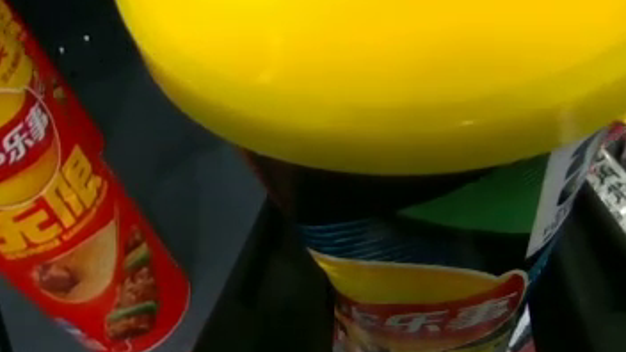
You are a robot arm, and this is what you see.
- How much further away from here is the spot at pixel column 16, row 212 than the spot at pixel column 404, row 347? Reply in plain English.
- In this image, the spot at pixel column 16, row 212 is behind the spot at pixel column 404, row 347 by roughly 5.7in.
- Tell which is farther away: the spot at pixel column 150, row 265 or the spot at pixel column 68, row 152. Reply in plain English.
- Of the two, the spot at pixel column 150, row 265 and the spot at pixel column 68, row 152, the farther is the spot at pixel column 150, row 265.
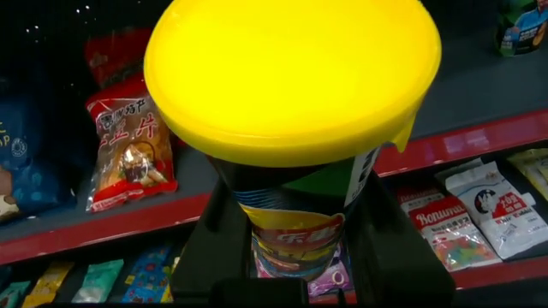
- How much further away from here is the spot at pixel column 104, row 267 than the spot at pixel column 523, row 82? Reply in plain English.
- In this image, the spot at pixel column 104, row 267 is behind the spot at pixel column 523, row 82 by roughly 20.6in.
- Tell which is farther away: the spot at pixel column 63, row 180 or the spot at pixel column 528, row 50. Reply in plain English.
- Of the two, the spot at pixel column 63, row 180 and the spot at pixel column 528, row 50, the farther is the spot at pixel column 63, row 180.
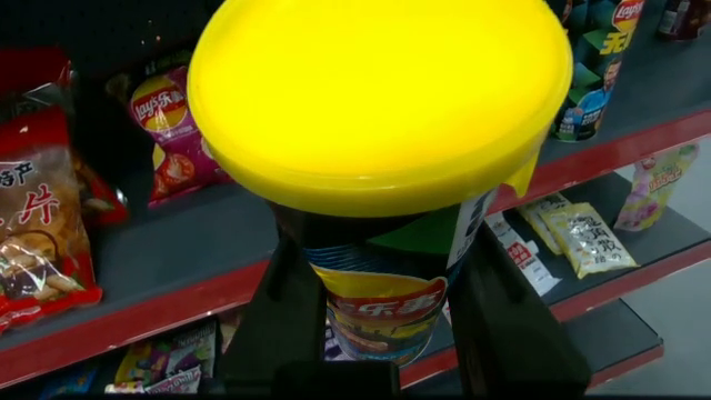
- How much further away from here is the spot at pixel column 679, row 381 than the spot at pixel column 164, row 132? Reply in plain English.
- In this image, the spot at pixel column 679, row 381 is behind the spot at pixel column 164, row 132 by roughly 22.8in.
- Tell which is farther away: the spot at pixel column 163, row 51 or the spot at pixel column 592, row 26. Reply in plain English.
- Of the two, the spot at pixel column 163, row 51 and the spot at pixel column 592, row 26, the farther is the spot at pixel column 163, row 51.
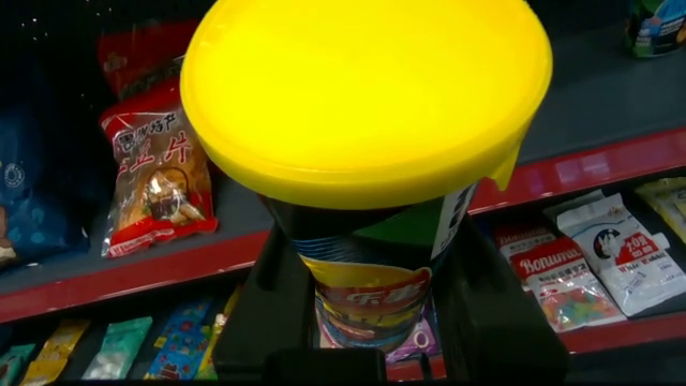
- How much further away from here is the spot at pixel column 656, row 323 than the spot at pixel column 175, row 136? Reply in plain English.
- In this image, the spot at pixel column 656, row 323 is behind the spot at pixel column 175, row 136 by roughly 3.9in.
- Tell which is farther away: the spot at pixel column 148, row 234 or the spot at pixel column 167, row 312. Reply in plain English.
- Of the two, the spot at pixel column 148, row 234 and the spot at pixel column 167, row 312, the farther is the spot at pixel column 167, row 312.
